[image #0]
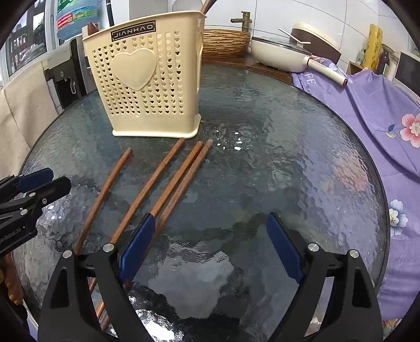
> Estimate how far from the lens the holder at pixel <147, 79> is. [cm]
14.6 cm from the camera.
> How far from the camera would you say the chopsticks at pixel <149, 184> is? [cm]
That's 15.3 cm.
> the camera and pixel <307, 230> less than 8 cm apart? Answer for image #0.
No
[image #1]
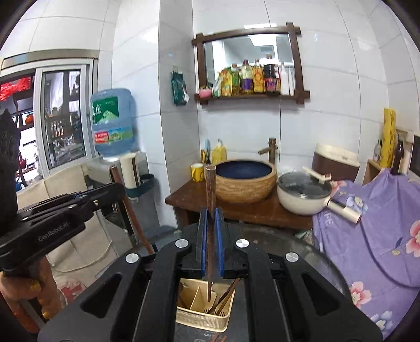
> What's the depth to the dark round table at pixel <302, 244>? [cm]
Close to 48.0 cm.
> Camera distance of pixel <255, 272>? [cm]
Roughly 5.8 cm.
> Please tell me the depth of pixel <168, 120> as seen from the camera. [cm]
Estimated at 88.2 cm.
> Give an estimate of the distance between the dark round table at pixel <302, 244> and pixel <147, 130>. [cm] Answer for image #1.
Around 96.3 cm.
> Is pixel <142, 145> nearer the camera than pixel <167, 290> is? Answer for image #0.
No
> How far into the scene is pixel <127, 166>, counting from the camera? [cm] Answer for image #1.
Maybe 73.8 cm.
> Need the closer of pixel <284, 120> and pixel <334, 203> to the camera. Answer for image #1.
Pretty sure it's pixel <334, 203>.
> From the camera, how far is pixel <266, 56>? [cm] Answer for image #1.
Approximately 75.5 cm.
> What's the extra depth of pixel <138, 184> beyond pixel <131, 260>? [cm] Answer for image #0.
Roughly 9.1 cm.
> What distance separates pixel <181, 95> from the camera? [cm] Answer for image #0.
16.4 cm.
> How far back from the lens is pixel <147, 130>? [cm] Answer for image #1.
It's 88.7 cm away.
